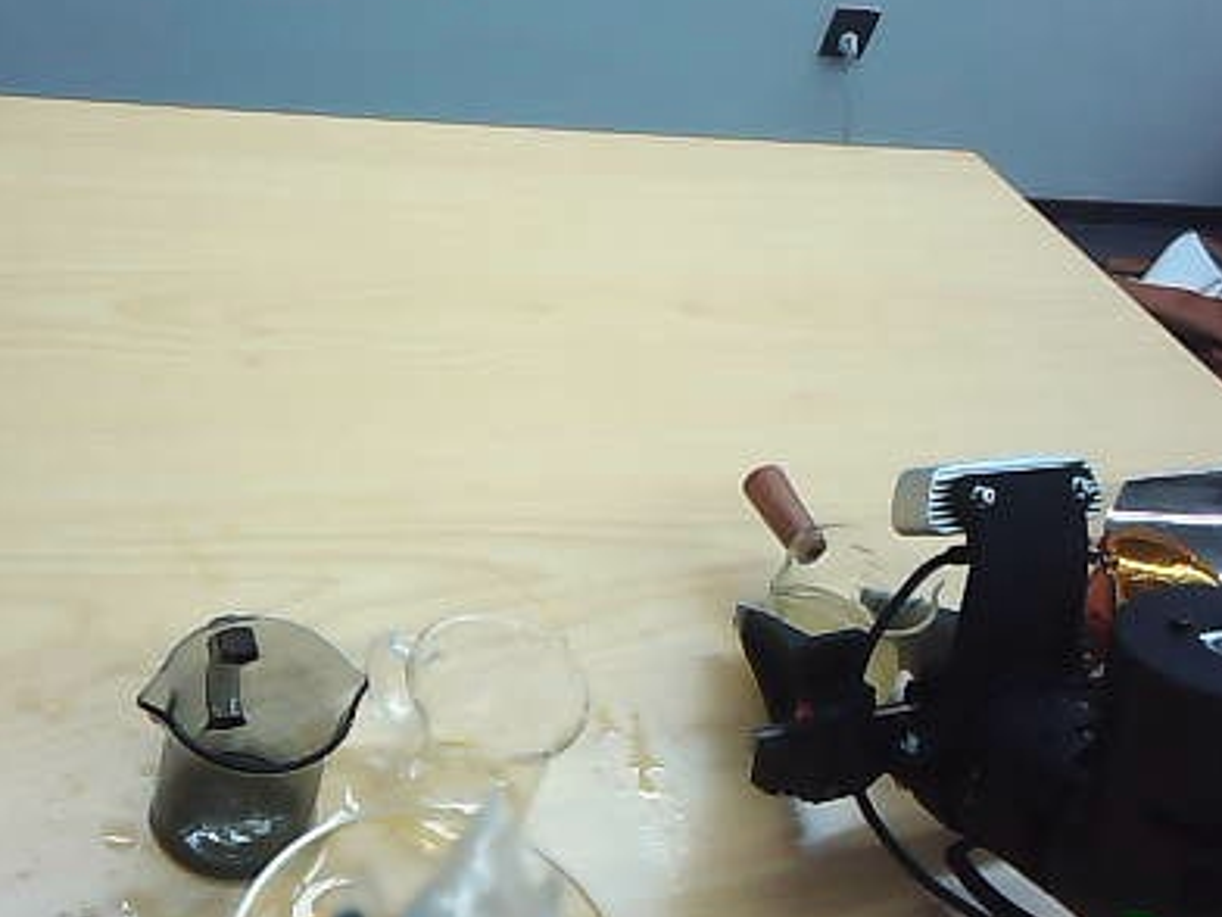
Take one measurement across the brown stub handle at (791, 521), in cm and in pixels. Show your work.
Real span ≈ 4.4 cm
Opposite edges: (754, 470), (816, 556)
Apparent span = √((816 - 754)² + (556 - 470)²) = 106 px
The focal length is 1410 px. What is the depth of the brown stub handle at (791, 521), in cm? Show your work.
Depth = focal length × real span / apparent span = 1410 × 4.4 / 106 = 58.5 cm
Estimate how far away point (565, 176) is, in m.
0.864
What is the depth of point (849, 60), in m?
2.470
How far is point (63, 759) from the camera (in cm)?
45.9
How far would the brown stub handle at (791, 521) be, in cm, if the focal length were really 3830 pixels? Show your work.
Depth = focal length × real span / apparent span = 3830 × 4.4 / 106 = 159.0 cm
